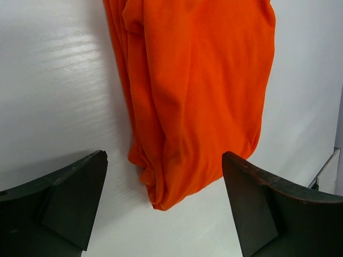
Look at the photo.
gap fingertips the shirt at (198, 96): 2 in
